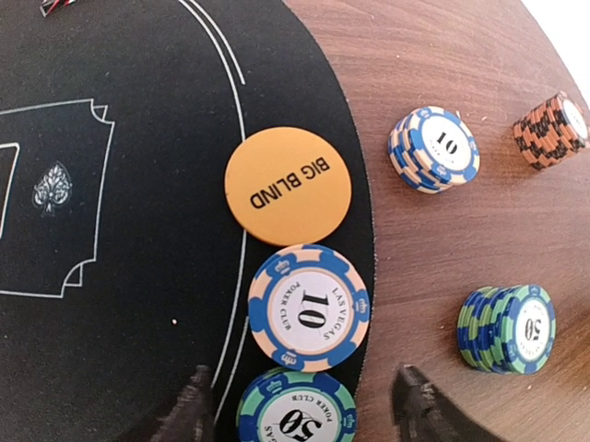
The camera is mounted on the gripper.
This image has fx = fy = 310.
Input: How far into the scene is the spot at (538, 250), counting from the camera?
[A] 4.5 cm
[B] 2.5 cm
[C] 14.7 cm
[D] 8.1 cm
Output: C
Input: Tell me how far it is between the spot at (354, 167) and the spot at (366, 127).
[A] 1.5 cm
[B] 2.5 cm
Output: B
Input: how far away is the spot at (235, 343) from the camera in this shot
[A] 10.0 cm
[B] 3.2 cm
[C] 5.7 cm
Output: A
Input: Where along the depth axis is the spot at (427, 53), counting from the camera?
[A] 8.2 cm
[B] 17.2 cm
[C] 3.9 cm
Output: B
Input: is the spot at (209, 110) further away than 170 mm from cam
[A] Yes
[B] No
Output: B
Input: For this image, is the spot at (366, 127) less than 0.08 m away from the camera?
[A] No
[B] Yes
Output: A
